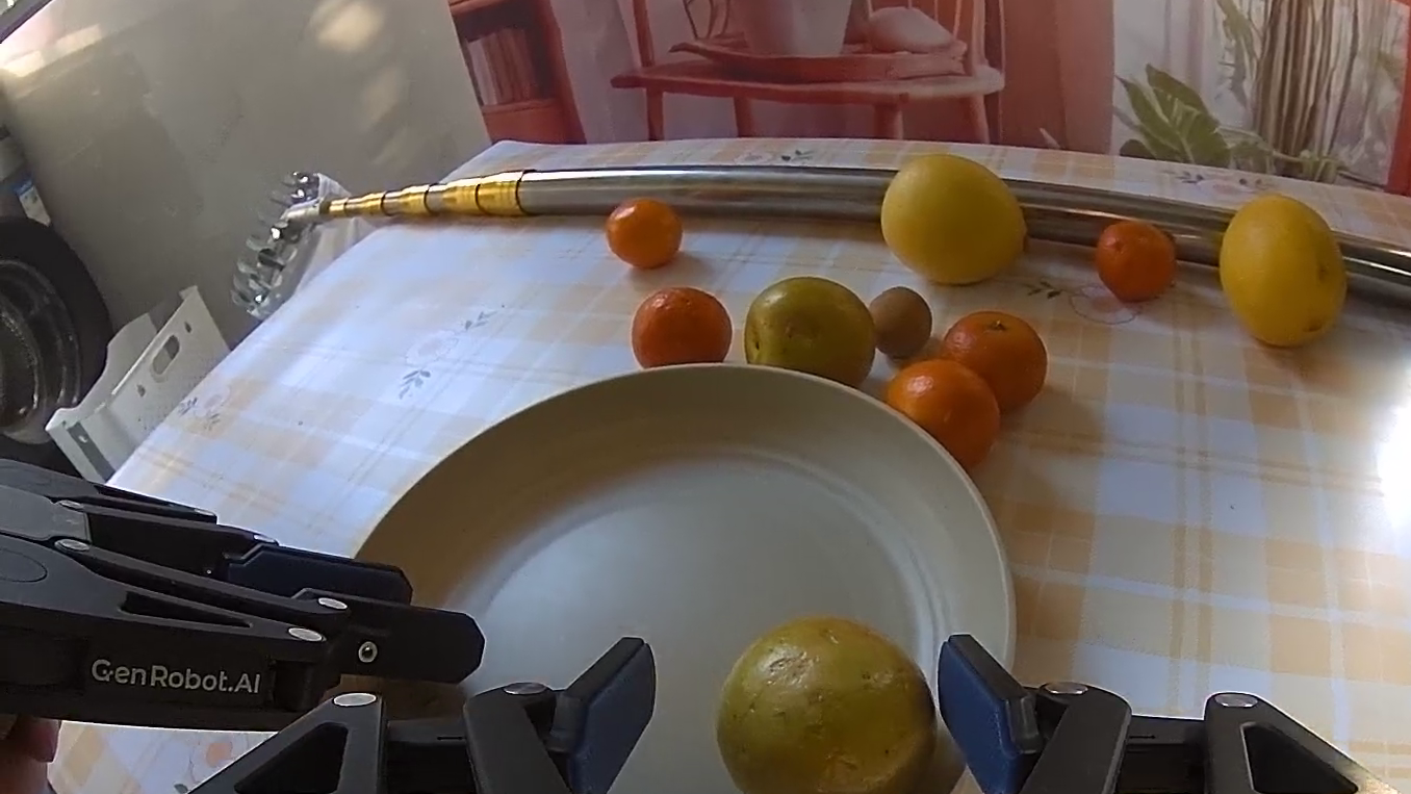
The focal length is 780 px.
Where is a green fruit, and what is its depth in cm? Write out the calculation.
Location: (812, 326)
Edge pixels: (748, 312), (874, 339)
Span in the image = sqrt((874 - 748)^2 + (339 - 312)^2) = 129 px
Physical span: about 4.4 cm
Distance from the camera = focal length * physical span / span in the image = 780 * 4.4 / 129 = 26.6 cm
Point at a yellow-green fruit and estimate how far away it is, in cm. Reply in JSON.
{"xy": [823, 716], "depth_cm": 14.4}
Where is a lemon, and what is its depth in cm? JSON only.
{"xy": [950, 219], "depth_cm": 30.0}
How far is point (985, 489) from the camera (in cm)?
24.2
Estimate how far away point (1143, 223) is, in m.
0.297
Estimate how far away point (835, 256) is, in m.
0.362
